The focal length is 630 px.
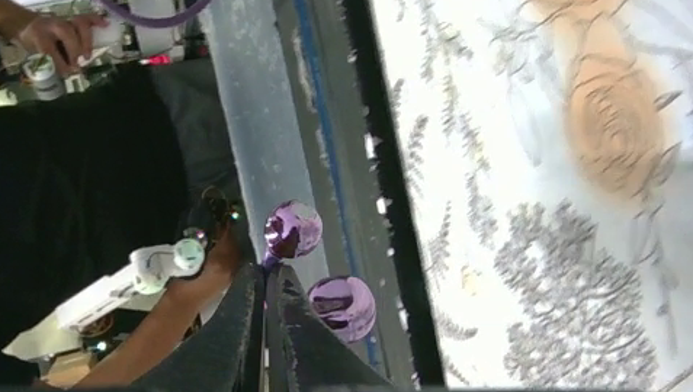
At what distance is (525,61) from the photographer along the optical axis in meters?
0.150

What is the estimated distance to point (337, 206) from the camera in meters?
0.339

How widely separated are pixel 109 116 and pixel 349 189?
0.747 m

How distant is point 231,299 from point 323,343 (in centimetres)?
2.7

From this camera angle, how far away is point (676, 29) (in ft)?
0.354

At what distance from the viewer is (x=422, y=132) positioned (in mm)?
218

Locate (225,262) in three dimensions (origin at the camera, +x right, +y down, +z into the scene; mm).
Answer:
(-184, 101, 941)

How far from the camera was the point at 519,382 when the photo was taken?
19.3 cm

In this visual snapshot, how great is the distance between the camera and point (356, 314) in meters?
0.151

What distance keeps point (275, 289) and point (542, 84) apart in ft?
0.247

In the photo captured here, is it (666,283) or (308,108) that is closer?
(666,283)

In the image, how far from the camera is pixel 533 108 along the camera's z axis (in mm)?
151

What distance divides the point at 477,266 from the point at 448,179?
0.029 meters

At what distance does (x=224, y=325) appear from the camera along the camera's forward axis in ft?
0.332

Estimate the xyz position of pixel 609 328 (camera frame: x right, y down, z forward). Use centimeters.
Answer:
(5.7, 2.9, 14.5)

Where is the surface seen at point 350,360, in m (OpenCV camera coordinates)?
(0.000, 0.023, 0.088)

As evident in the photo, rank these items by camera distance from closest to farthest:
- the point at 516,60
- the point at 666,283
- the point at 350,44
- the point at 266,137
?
1. the point at 666,283
2. the point at 516,60
3. the point at 350,44
4. the point at 266,137

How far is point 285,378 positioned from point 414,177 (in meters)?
0.158

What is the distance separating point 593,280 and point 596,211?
0.056ft

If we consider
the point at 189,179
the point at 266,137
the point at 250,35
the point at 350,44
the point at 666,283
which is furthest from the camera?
the point at 189,179

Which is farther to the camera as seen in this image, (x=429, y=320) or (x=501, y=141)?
(x=429, y=320)

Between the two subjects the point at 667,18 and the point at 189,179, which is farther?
the point at 189,179

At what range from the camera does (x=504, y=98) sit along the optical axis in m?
0.162
